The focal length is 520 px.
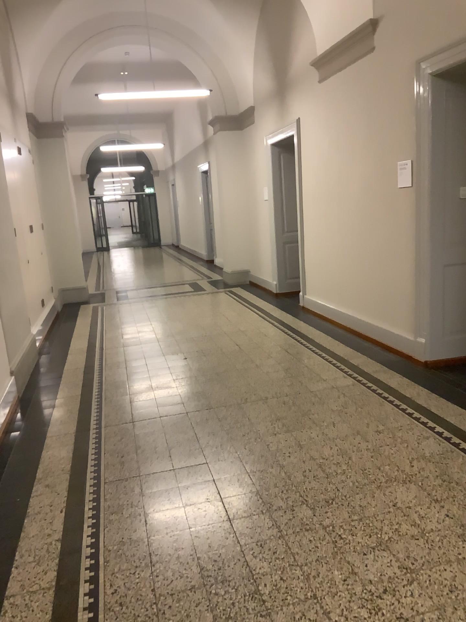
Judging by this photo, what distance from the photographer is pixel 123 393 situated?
4.30 meters

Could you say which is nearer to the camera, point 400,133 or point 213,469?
point 213,469

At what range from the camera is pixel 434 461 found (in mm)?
2916

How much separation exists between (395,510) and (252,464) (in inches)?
34.0

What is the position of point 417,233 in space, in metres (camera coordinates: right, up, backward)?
(1.53, 0.58, -4.27)

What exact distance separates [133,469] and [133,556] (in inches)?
31.0

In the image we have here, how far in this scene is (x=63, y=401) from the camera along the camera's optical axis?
4.23m

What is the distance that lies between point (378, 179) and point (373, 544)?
3455mm

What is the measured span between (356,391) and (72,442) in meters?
2.12

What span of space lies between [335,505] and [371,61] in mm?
3952

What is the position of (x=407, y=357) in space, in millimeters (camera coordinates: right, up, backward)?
(1595, -481, -4695)

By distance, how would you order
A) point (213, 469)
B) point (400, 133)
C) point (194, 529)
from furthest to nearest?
point (400, 133) → point (213, 469) → point (194, 529)

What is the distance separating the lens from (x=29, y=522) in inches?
103

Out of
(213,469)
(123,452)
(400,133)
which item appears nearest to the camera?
(213,469)

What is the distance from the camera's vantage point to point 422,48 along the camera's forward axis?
407 cm

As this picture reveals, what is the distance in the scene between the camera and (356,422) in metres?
3.47

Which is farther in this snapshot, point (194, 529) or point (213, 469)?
point (213, 469)

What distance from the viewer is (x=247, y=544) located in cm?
233

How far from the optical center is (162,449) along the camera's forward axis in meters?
3.29

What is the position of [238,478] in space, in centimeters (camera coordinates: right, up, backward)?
(3, -97, -288)

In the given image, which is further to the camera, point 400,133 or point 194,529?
point 400,133

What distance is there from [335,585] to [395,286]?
10.7ft

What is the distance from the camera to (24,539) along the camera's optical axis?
2.48 meters
